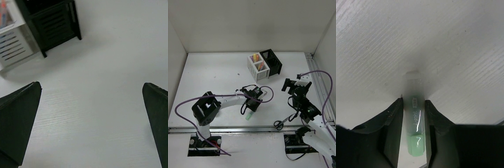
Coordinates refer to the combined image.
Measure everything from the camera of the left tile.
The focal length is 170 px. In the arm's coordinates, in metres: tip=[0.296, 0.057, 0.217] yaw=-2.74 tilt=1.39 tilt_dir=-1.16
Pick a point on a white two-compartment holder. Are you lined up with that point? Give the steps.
White two-compartment holder: at (0, 41)
Spot straight below the gripper: (100, 130)
Gap right in the image ≈ -0.187 m
Gap up in the image ≈ 0.148 m
Image right, in the arm's axes = (cos(yaw), sin(yaw)) = (cos(-2.74), sin(-2.74)) = (-0.920, -0.391)
Image up, in the arm's axes = (-sin(yaw), cos(yaw)) = (0.391, -0.920)
Move = gap right × image right + gap up × image up = -0.187 × (-0.920, -0.391) + 0.148 × (0.391, -0.920) = (0.230, -0.063) m
Goal = tip + move = (0.296, 0.057) + (0.230, -0.063) = (0.526, -0.006) m
Distance to move = √(0.230² + (-0.063)²) = 0.238 m
Lined up (within 0.02 m)? 0.238 ≥ 0.02, so no
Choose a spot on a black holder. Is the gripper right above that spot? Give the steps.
Black holder: at (50, 14)
Spot straight below the gripper: (100, 130)
Gap right in the image ≈ -0.093 m
Gap up in the image ≈ 0.207 m
Image right, in the arm's axes = (cos(yaw), sin(yaw)) = (cos(-2.74), sin(-2.74)) = (-0.920, -0.391)
Image up, in the arm's axes = (-sin(yaw), cos(yaw)) = (0.391, -0.920)
Move = gap right × image right + gap up × image up = -0.093 × (-0.920, -0.391) + 0.207 × (0.391, -0.920) = (0.166, -0.154) m
Goal = tip + move = (0.296, 0.057) + (0.166, -0.154) = (0.462, -0.097) m
Distance to move = √(0.166² + (-0.154)²) = 0.226 m
Lined up (within 0.02 m)? 0.226 ≥ 0.02, so no
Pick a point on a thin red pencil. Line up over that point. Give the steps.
Thin red pencil: at (3, 8)
Spot straight below the gripper: (100, 130)
Gap right in the image ≈ -0.187 m
Gap up in the image ≈ 0.216 m
Image right, in the arm's axes = (cos(yaw), sin(yaw)) = (cos(-2.74), sin(-2.74)) = (-0.920, -0.391)
Image up, in the arm's axes = (-sin(yaw), cos(yaw)) = (0.391, -0.920)
Move = gap right × image right + gap up × image up = -0.187 × (-0.920, -0.391) + 0.216 × (0.391, -0.920) = (0.256, -0.126) m
Goal = tip + move = (0.296, 0.057) + (0.256, -0.126) = (0.552, -0.069) m
Distance to move = √(0.256² + (-0.126)²) = 0.285 m
Already lined up (within 0.02 m)? 0.285 ≥ 0.02, so no
